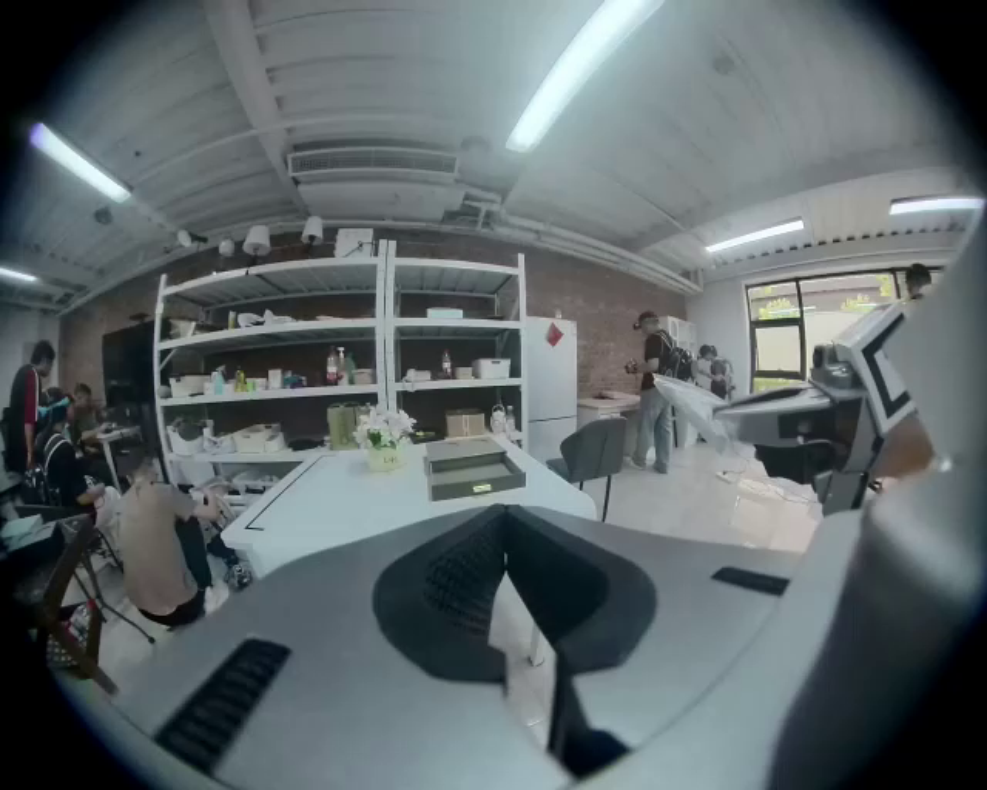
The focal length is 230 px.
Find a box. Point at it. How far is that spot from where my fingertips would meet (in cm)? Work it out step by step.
Where the fingertips would meet: pixel (513, 502), depth ≈ 11.0 cm
Box: pixel (474, 468), depth ≈ 68.8 cm
Forward = object depth - fingertip depth = 68.8 - 11.0 = 57.8 cm
Right of the fingertips ≈ -7.8 cm
Down from the fingertips ≈ 16.9 cm
Total distance = √(forward² + right² + down²) = √(57.8² + (-7.8)² + 16.9²) = 60.7 cm
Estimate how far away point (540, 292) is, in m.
2.493
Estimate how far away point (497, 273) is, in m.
1.728
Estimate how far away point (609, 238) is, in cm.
267.8
